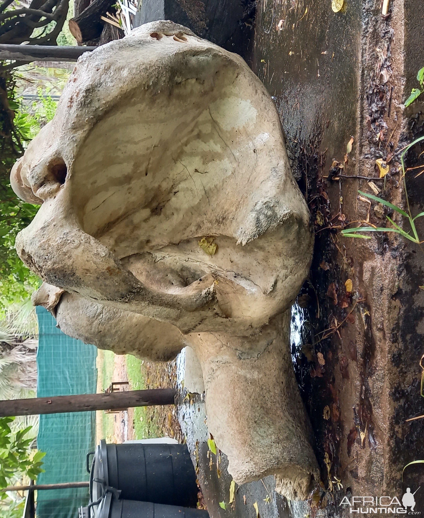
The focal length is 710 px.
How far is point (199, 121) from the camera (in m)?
2.71
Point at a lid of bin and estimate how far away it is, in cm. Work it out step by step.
Location: (99, 471)
Opposite edges: (95, 501), (103, 439)
Size in the image = sqrt((103 - 95)^2 + (501 - 439)^2) = 63 px
Physical size ≈ 39.3 cm
Depth = focal length * physical size / size in the image = 710 * 39.3 / 63 = 442.9 cm
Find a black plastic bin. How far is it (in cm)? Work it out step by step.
Location: (145, 473)
Opposite edges: (92, 466), (195, 480)
Size in the image = sqrt((195 - 92)^2 + (480 - 466)^2) = 104 px
Physical size ≈ 66.7 cm
Depth = focal length * physical size / size in the image = 710 * 66.7 / 104 = 455.4 cm
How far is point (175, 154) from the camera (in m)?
2.76
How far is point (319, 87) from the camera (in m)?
2.85
